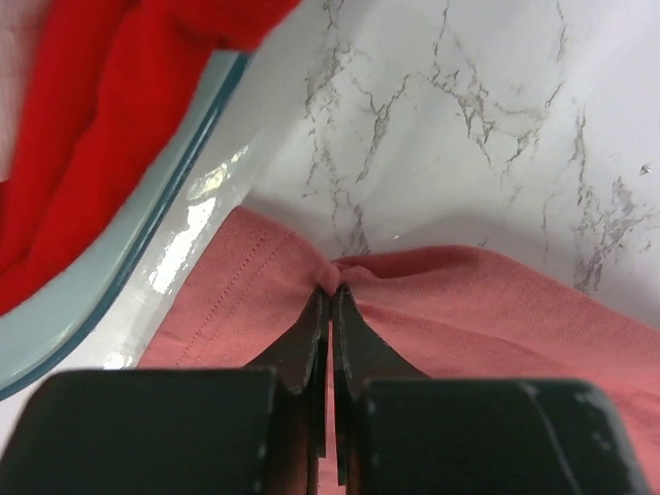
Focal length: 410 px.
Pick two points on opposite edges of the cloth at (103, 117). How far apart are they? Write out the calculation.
True size ≈ 2.2 cm
Endpoints: (36, 61), (152, 159)
Apparent size = sqrt((152 - 36)^2 + (159 - 61)^2) = 152 px
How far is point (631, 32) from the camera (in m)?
0.128
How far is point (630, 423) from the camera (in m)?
0.179
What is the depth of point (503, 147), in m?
0.140
